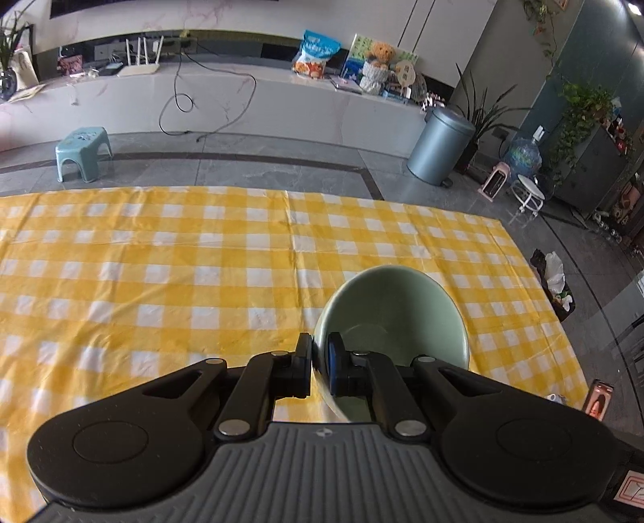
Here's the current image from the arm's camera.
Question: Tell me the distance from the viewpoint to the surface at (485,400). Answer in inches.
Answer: 2.5

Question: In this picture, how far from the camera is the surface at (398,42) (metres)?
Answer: 1.273

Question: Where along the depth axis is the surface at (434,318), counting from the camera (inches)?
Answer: 7.2

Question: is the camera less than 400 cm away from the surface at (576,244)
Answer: yes

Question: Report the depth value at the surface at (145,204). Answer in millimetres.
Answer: 381

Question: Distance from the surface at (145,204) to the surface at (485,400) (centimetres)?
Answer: 45.8

